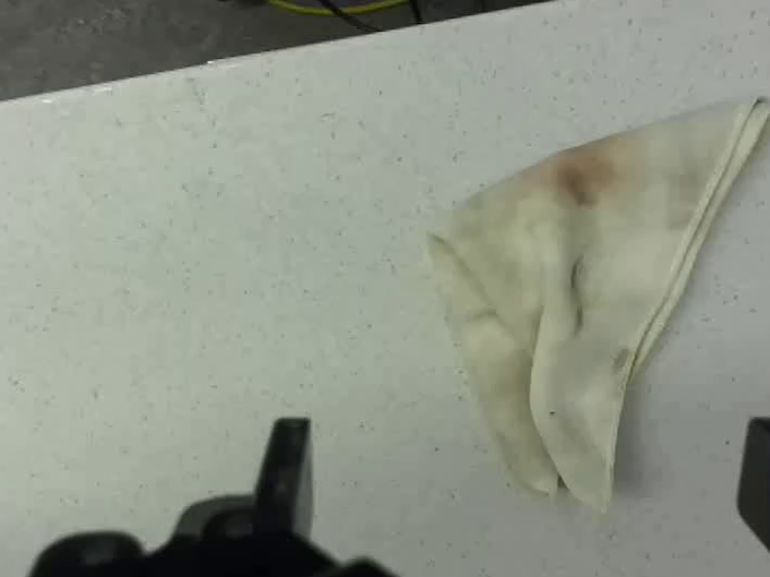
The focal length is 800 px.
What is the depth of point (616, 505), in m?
0.519
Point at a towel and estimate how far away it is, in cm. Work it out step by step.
Location: (562, 251)
Endpoints: (452, 212), (674, 304)
Size in the image = √((674 − 452)² + (304 − 212)²) = 240 px
Real size ≈ 14.4 cm
Depth = focal length × real size ÷ size in the image = 800 × 14.4 ÷ 240 = 48.0 cm
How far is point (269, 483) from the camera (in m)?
0.130
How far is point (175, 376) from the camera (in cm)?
50.6
